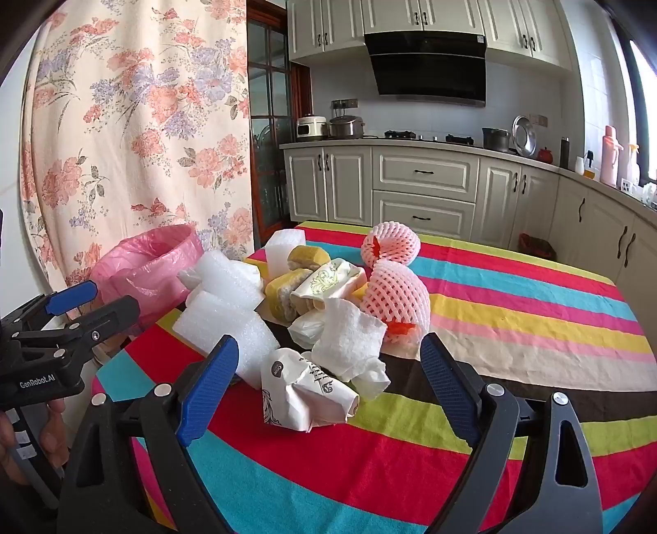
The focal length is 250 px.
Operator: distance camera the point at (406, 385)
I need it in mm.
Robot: ~215mm
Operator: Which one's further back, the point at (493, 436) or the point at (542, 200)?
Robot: the point at (542, 200)
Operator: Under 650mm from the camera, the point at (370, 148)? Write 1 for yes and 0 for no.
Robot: 0
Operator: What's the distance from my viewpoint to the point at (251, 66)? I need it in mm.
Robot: ~1556mm
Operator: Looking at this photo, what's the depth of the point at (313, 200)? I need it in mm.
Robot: ~2025mm
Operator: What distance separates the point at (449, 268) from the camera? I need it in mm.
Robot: ~397mm
